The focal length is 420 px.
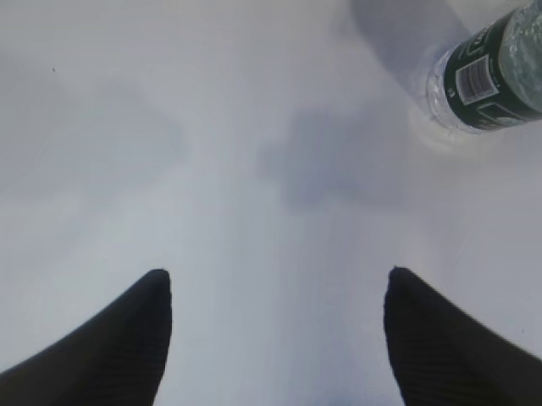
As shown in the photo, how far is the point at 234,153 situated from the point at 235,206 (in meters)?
0.034

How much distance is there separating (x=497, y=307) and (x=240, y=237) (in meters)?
0.182

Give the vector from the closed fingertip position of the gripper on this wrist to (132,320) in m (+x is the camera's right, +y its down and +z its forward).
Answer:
(-0.032, -0.004, -0.030)

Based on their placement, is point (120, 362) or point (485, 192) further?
point (485, 192)

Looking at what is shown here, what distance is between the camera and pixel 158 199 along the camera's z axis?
10.10 inches

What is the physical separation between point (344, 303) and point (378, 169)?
90mm

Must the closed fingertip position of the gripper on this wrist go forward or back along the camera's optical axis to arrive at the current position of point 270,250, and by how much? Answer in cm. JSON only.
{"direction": "forward", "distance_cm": 14.5}

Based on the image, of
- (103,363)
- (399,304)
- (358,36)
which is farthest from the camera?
(358,36)

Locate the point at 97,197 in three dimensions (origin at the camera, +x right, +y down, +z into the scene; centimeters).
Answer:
(-10.4, 0.5, 25.2)

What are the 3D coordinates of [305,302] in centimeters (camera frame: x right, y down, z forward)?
(2.2, 7.3, 26.9)

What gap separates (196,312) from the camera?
260 millimetres

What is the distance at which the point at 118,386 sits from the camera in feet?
0.271

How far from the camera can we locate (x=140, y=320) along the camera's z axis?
0.094 m

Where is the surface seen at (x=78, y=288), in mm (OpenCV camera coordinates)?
(-115, 60, 251)

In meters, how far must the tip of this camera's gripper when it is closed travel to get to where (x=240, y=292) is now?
0.148

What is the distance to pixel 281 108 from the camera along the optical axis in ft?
0.871

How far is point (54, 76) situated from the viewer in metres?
0.248

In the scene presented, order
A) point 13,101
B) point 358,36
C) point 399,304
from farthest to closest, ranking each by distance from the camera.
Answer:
point 358,36 > point 13,101 > point 399,304

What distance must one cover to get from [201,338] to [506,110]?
216 mm

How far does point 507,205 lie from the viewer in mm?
286

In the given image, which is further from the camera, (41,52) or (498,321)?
(498,321)

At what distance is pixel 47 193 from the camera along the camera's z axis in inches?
9.78

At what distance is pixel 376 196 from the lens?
0.274 metres

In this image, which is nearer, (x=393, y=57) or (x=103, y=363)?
(x=103, y=363)

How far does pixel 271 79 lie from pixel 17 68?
0.150m

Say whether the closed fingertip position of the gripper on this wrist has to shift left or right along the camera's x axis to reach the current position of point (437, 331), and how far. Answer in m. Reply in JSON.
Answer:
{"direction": "right", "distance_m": 0.032}

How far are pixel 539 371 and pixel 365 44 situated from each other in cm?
23.7
